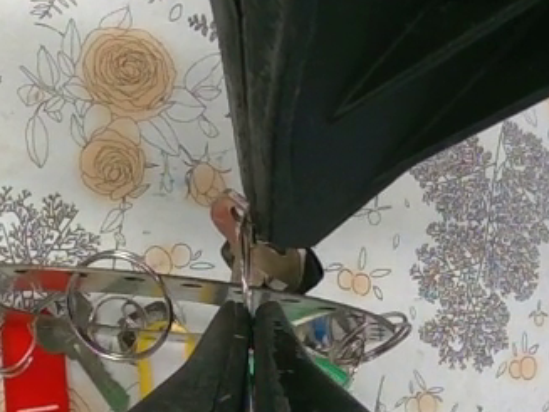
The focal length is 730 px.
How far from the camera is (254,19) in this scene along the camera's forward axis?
0.303ft

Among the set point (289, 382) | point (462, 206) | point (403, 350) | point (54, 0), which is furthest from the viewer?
point (462, 206)

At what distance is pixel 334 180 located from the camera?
0.126 metres

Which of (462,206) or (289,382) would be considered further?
(462,206)

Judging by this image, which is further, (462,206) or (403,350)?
(462,206)

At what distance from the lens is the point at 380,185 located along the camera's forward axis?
133 millimetres

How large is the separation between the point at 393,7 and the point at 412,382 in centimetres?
25.0

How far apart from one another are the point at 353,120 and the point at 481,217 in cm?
25.9

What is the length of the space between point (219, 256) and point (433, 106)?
0.619ft

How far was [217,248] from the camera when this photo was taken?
0.300m

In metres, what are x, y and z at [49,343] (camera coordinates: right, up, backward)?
(-0.083, -0.051, -0.264)

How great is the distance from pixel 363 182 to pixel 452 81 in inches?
0.94

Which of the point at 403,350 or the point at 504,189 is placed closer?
the point at 403,350

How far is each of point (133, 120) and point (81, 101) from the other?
22 millimetres

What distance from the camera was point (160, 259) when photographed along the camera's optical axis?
28.9 centimetres

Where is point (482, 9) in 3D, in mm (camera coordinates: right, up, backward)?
(27, 26, -97)

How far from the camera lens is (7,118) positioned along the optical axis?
0.278 metres

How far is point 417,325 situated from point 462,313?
0.026 m

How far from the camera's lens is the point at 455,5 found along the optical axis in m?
0.099

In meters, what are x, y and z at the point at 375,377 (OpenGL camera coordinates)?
(0.043, -0.074, -0.315)

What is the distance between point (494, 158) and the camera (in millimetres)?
367

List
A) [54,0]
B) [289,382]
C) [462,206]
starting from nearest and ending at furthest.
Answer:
[289,382] → [54,0] → [462,206]

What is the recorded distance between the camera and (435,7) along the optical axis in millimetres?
100
